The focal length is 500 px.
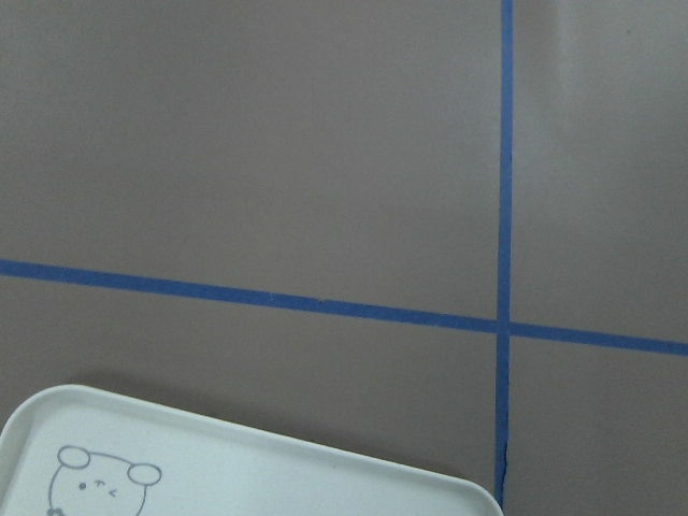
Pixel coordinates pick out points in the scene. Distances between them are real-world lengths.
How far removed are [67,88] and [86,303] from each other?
0.121m

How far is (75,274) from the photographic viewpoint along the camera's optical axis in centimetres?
26.9

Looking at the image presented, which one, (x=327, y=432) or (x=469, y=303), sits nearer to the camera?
(x=327, y=432)

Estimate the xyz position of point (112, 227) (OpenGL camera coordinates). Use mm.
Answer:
(-128, 18, -275)

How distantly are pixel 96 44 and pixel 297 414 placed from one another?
0.780ft

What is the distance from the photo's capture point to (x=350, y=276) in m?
0.292

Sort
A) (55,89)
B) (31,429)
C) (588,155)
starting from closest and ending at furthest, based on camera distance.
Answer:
(31,429)
(55,89)
(588,155)

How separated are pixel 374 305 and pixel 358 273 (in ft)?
0.069

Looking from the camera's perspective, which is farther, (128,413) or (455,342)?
(455,342)

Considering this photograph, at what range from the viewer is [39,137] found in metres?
0.274

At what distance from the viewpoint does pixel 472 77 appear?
0.316m

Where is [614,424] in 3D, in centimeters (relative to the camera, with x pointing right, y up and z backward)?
(16.6, -10.1, -30.8)

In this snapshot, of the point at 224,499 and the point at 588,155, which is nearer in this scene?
the point at 224,499

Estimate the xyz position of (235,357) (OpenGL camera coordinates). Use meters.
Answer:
(-0.060, -0.053, -0.276)

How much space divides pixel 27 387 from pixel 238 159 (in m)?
0.165

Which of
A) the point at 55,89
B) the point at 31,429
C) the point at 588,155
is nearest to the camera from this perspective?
the point at 31,429

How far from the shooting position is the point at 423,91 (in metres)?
0.310

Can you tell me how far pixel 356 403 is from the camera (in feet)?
0.928

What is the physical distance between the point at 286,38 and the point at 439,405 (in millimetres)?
236

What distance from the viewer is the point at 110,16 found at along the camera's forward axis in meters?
0.286

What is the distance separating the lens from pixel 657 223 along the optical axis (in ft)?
1.065

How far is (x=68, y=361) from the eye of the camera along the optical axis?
0.263 m

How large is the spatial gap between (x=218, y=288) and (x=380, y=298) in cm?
9.2
